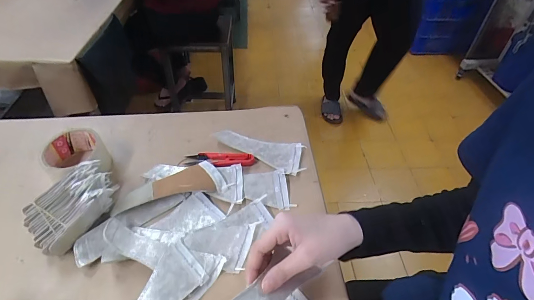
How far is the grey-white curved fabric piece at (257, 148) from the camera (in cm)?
56.1
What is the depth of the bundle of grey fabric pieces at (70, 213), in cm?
44.6
